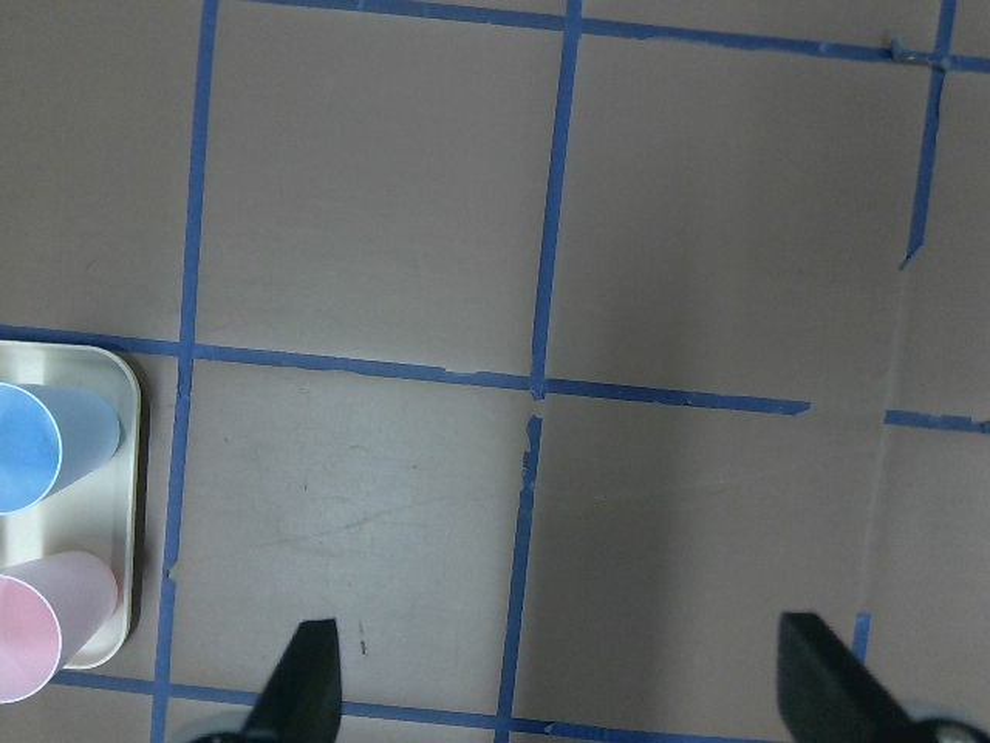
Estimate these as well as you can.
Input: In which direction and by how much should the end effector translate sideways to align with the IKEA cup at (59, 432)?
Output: 26.4 cm left, roughly.
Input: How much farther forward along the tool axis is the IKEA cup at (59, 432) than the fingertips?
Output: Something like 24.5 cm.
